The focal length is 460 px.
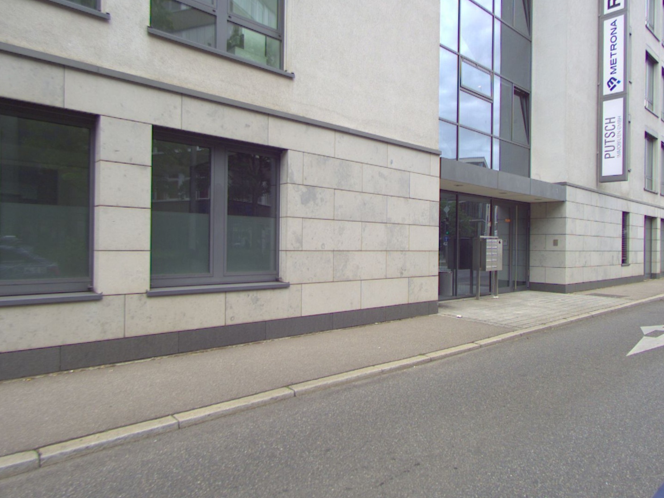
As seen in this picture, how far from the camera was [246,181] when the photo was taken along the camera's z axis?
6688mm

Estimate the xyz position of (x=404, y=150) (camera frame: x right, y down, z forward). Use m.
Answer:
(1.38, -1.82, 8.87)

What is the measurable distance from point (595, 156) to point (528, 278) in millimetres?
4581

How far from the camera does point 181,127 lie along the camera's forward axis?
585 centimetres

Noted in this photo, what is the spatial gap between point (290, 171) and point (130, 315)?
9.98ft

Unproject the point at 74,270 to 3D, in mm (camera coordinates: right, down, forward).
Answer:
(-2972, 238, 5227)

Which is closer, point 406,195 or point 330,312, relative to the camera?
point 330,312

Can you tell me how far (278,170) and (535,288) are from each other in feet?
36.1

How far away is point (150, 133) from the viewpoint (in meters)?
5.55

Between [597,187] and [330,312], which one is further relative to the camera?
[597,187]

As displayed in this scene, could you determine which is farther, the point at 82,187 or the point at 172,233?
the point at 172,233

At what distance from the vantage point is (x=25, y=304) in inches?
185

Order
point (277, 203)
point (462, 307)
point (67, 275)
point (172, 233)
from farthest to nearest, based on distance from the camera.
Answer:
1. point (462, 307)
2. point (277, 203)
3. point (172, 233)
4. point (67, 275)

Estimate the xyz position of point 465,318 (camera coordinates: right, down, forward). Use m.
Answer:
(2.55, 1.28, 8.92)

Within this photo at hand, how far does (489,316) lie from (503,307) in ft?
4.45

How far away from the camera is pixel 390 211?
866 cm

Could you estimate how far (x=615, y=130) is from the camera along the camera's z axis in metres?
15.7

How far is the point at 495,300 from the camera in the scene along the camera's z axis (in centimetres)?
1160

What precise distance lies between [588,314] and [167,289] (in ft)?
28.7

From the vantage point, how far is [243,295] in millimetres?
6507

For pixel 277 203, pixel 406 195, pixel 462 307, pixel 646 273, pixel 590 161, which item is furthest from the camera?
pixel 646 273

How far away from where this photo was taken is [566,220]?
14.4 meters

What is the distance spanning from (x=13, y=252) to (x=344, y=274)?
15.5ft
